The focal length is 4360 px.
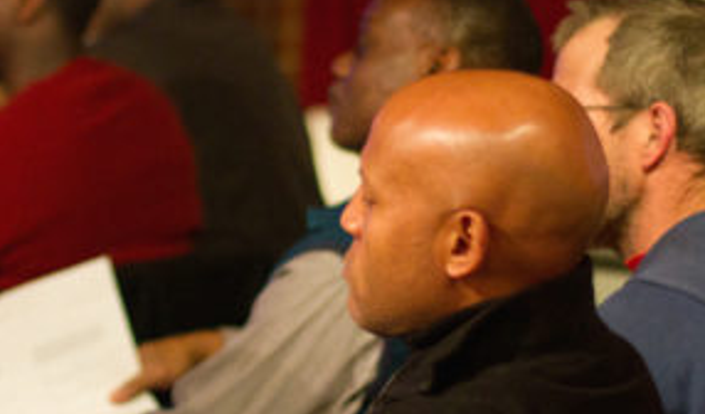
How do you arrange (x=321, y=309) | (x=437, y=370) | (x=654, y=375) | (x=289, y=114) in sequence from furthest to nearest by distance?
(x=289, y=114) → (x=321, y=309) → (x=654, y=375) → (x=437, y=370)

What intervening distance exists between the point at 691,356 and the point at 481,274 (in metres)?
0.68

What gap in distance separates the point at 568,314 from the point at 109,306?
219 cm

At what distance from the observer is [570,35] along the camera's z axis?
19.1 ft

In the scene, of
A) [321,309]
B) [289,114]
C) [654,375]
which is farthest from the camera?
[289,114]

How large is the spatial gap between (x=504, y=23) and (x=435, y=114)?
7.65ft

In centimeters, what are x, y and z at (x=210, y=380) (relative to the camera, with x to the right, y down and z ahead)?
(-18, 22, 550)

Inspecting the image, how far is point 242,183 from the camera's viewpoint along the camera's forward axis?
857 cm

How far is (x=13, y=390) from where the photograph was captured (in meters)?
5.85

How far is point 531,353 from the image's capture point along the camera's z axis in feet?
12.5

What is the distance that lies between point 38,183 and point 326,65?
4.07m

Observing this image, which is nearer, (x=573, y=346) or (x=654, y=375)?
(x=573, y=346)

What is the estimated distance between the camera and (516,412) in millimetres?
3709

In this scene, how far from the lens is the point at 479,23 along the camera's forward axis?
629 cm

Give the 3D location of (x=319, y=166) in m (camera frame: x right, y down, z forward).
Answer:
(-0.07, -0.09, 9.69)

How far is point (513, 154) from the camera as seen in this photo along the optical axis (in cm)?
394

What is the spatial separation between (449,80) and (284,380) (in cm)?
136

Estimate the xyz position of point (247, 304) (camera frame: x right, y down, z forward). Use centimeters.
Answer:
(-16, 15, 672)

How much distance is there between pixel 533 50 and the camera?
6.41 metres

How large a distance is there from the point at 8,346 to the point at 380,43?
0.82 metres

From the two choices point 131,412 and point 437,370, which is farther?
point 131,412

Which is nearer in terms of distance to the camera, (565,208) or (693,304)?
(565,208)

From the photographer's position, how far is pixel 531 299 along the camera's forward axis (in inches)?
151
